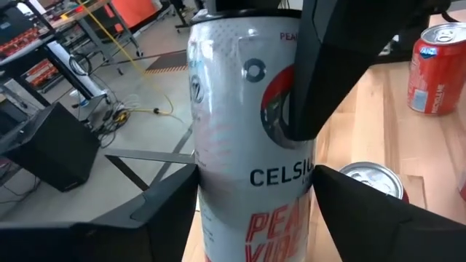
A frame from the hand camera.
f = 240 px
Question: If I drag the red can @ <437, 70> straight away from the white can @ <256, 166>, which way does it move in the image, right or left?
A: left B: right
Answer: B

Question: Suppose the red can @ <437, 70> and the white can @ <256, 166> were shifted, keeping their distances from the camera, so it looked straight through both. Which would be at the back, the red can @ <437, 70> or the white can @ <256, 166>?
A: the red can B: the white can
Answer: A

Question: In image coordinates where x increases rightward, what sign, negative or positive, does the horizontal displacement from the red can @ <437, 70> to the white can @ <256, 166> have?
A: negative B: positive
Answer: A

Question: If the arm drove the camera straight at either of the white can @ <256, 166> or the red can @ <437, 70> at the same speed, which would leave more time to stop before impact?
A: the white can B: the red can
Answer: B

